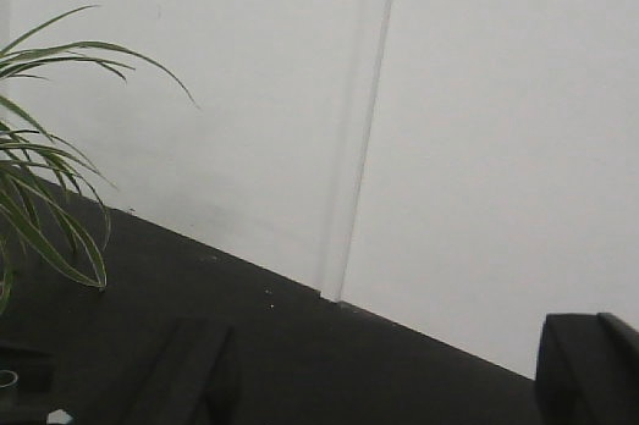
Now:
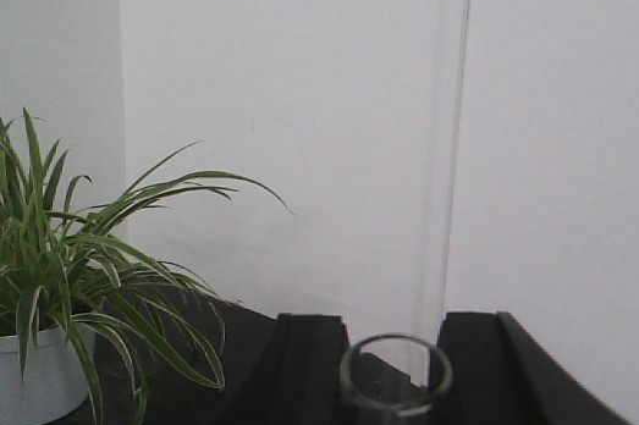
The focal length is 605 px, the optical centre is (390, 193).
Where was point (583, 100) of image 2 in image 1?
[520, 0]
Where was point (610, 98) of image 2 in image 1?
out of view
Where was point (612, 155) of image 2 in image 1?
[544, 61]
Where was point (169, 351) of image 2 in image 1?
[42, 243]
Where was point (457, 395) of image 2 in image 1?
on the gripper
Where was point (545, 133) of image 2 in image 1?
[478, 35]
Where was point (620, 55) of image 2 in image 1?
out of view
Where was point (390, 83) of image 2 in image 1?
out of view
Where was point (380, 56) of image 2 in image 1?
out of view
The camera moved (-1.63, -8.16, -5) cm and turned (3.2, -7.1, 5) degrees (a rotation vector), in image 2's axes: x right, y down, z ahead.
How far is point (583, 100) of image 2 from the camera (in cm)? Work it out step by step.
In image 1: (520, 0)
Lens distortion: small
With the camera's turn undone = (520, 0) rotated by (-3.2, 7.1, -5) degrees = (582, 17)
Parallax in y = 17 - 100 = -83 px
Pixels from centre = 17 - 193 = -176 px
Depth = (focal length * move down - pixels from centre * move ahead) / parallax = (605 * (-8.16) - (-176) * (-5)) / (-83) = (-4936.8 - 880) / (-83) = -5816.8 / (-83) = 70.1 cm
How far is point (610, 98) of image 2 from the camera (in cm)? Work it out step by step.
In image 1: out of view, so can't triangulate
Estimated depth ~ 68.5 cm
